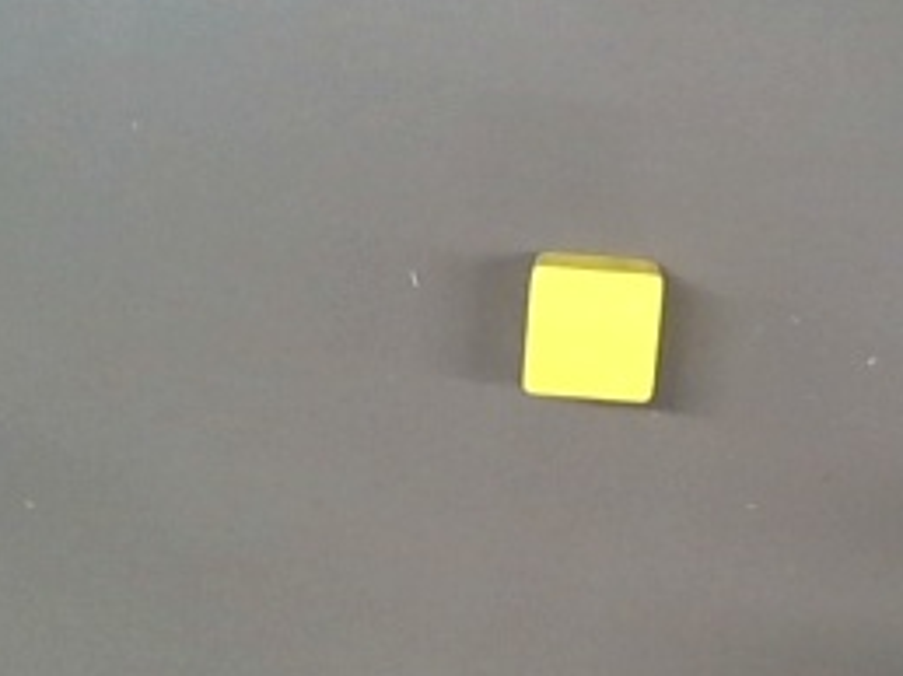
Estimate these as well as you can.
* **gripper opening for the yellow block:** 49 millimetres.
* **the yellow block range from camera:** 517 millimetres.
